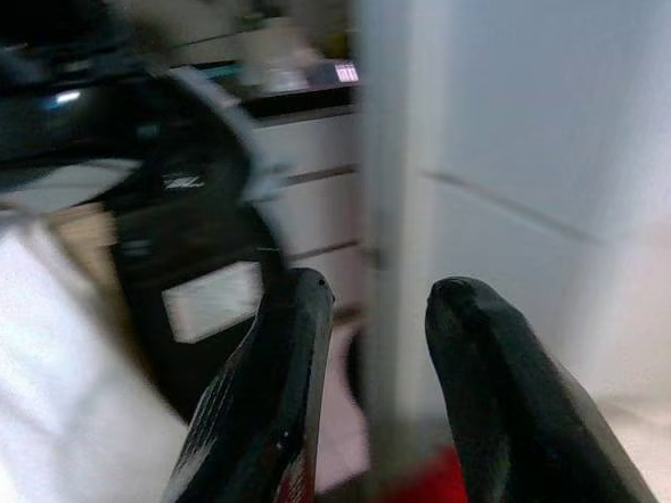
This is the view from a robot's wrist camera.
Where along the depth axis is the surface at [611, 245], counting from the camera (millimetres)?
212 mm.

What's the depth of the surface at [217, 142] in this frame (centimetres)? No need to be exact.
39 cm.

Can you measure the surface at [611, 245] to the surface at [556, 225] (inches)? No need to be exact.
1 in.

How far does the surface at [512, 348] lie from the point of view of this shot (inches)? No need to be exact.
3 in.

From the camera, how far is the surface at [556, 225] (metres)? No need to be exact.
0.22 m.

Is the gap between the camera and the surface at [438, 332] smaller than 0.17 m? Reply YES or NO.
YES.

